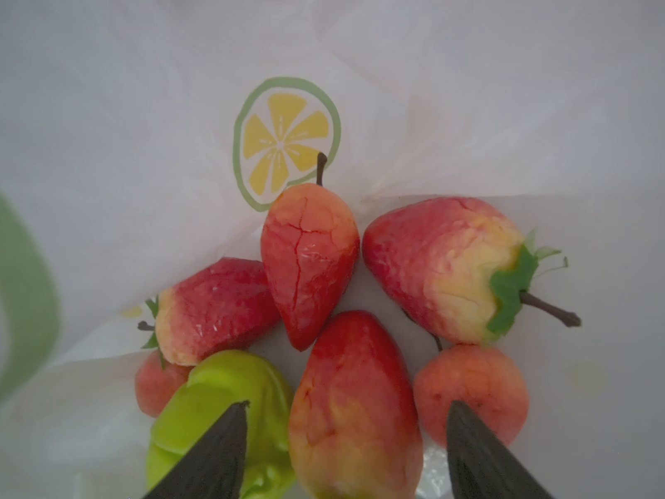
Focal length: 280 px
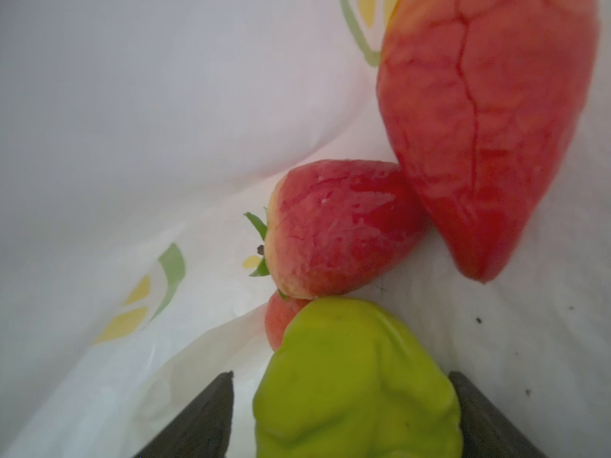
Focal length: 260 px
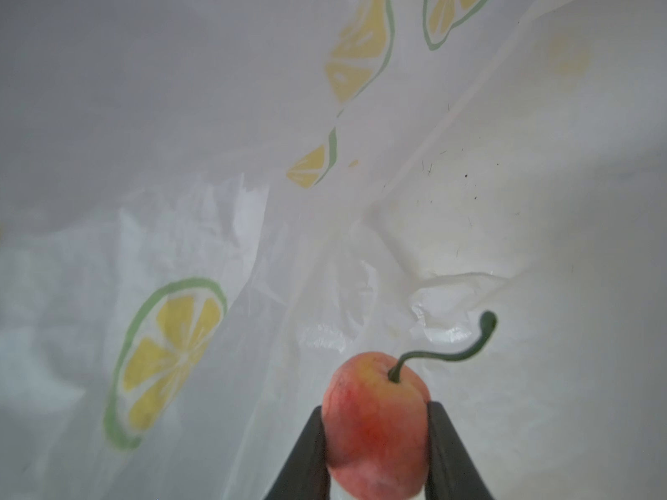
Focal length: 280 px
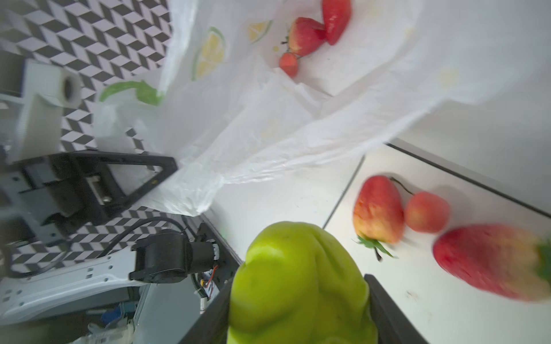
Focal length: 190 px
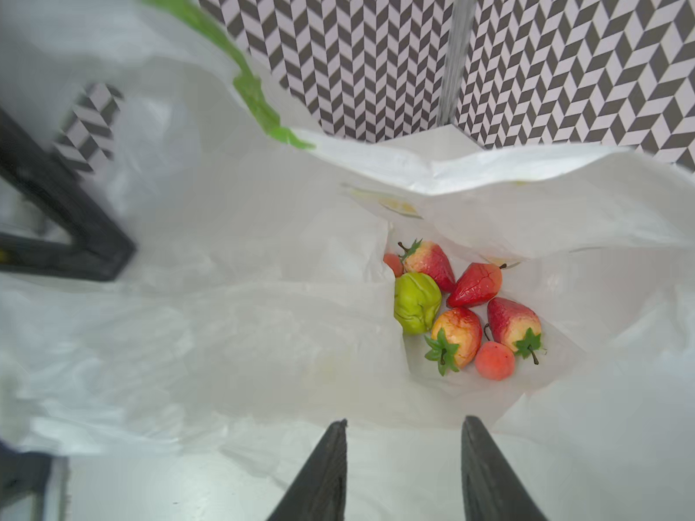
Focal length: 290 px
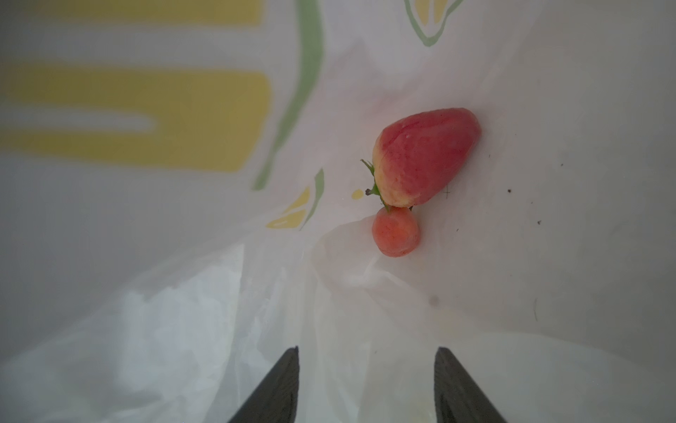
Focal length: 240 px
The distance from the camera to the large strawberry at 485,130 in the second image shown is 59 millimetres.
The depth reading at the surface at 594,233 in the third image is 141 millimetres.
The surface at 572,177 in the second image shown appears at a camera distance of 70 millimetres.
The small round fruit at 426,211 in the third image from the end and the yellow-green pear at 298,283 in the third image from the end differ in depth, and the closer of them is the yellow-green pear.
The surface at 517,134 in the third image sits 183 millimetres from the camera.
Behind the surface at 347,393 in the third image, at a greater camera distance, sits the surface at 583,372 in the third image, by 56 millimetres.
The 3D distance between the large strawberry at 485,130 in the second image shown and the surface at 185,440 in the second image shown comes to 103 millimetres.
